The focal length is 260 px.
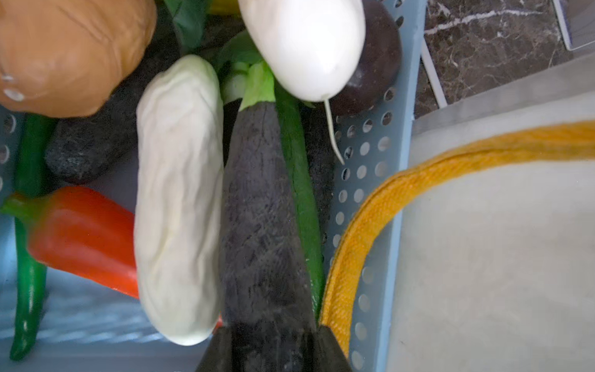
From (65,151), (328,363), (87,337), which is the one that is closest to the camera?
(328,363)

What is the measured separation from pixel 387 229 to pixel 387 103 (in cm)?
7.2

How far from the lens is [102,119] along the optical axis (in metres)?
0.12

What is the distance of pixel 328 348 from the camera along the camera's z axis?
7.9cm

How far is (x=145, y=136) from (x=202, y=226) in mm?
43

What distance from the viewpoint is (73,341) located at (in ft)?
0.45

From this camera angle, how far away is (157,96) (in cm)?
10.4

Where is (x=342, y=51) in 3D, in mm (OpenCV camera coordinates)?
(17, -50, 107)

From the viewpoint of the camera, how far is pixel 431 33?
300mm

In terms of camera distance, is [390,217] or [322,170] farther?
[322,170]

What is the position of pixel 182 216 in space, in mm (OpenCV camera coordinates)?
(-46, 11, 97)

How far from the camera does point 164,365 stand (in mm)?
147

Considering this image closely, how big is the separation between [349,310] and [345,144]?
0.333 feet

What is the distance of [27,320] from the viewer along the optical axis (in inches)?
4.86

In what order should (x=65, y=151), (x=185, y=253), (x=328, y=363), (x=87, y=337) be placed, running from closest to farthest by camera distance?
(x=328, y=363), (x=185, y=253), (x=65, y=151), (x=87, y=337)

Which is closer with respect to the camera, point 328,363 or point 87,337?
point 328,363

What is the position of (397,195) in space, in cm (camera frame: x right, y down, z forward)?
(4.7, 0.5, 13.0)

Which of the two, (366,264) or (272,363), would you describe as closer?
(272,363)

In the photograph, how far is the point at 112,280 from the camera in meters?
0.12

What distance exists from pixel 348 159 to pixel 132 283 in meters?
0.15

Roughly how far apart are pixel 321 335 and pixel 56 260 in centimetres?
12.9

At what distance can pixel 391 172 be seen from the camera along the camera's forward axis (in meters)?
0.15

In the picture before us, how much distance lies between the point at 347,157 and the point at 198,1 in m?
0.12
